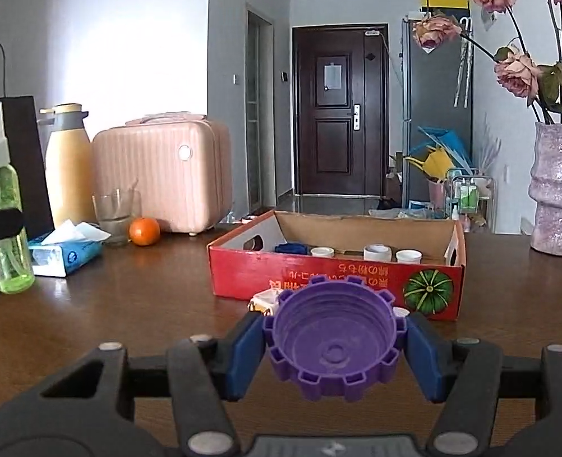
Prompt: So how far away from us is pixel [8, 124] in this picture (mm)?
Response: Depth: 638 millimeters.

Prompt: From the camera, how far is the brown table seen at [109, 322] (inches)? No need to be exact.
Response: Depth: 19 inches.

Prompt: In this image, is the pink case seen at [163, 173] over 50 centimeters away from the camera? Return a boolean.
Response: True

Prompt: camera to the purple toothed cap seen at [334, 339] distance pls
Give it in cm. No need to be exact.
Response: Approximately 14 centimeters.

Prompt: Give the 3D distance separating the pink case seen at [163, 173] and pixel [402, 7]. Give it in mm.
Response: It comes to 4554 millimeters.

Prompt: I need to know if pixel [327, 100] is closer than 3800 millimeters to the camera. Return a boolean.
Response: False

